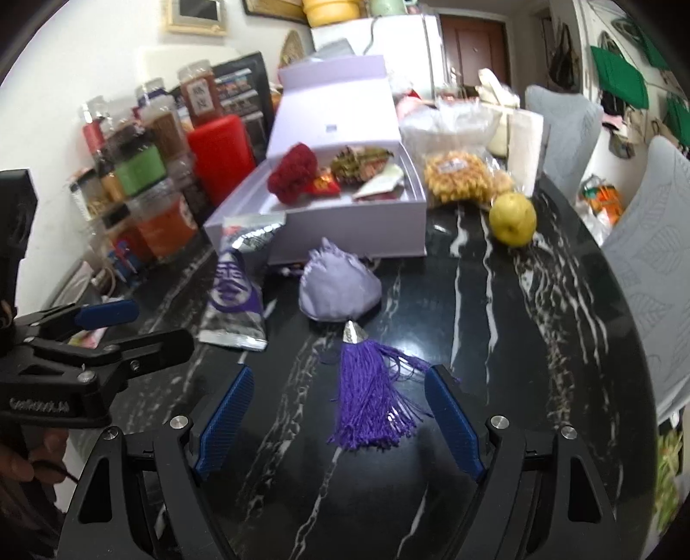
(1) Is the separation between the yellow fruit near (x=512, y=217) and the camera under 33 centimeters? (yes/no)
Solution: yes
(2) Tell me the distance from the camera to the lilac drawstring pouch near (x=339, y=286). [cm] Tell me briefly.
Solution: I'd say 19.4 centimeters.
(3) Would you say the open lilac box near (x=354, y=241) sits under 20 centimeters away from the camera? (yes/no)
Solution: no
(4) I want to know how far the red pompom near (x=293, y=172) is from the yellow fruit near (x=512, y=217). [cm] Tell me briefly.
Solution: About 25.6 centimeters.
